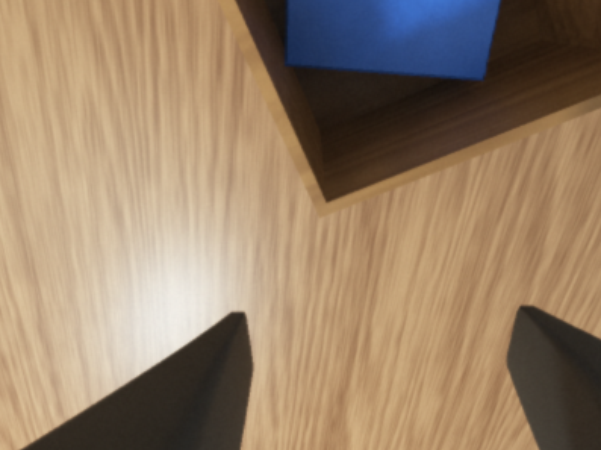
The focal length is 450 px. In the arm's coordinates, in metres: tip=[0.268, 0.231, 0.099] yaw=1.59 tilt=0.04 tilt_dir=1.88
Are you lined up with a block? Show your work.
Block: pixel (392, 14)
Where the gripper would land: (344, 168)
Error right in the image ≈ 0.014 m
Error up in the image ≈ 0.064 m
Image right, in the arm's axes = (cos(yaw), sin(yaw)) = (cos(1.59), sin(1.59)) = (-0.019, 1.000)
Image up, in the arm's axes = (-sin(yaw), cos(yaw)) = (-1.000, -0.019)
Move = error right × image right + error up × image up = 0.014 × (-0.019, 1.000) + 0.064 × (-1.000, -0.019) = (-0.064, 0.013) m
New position = tip + move = (0.268, 0.231) + (-0.064, 0.013) = (0.204, 0.244) m
Distance to move = √((-0.064)² + 0.013²) = 0.065 m
Lined up (within 0.02 m)? 0.065 ≥ 0.02, so no
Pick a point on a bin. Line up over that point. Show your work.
Bin: pixel (532, 84)
Where the gripper would land: (344, 168)
Error right in the image ≈ 0.058 m
Error up in the image ≈ 0.044 m
Image right, in the arm's axes = (cos(yaw), sin(yaw)) = (cos(1.59), sin(1.59)) = (-0.019, 1.000)
Image up, in the arm's axes = (-sin(yaw), cos(yaw)) = (-1.000, -0.019)
Move = error right × image right + error up × image up = 0.058 × (-0.019, 1.000) + 0.044 × (-1.000, -0.019) = (-0.045, 0.057) m
New position = tip + move = (0.268, 0.231) + (-0.045, 0.057) = (0.223, 0.288) m
Distance to move = √((-0.045)² + 0.057²) = 0.073 m
Already lined up (within 0.02 m)? 0.073 ≥ 0.02, so no
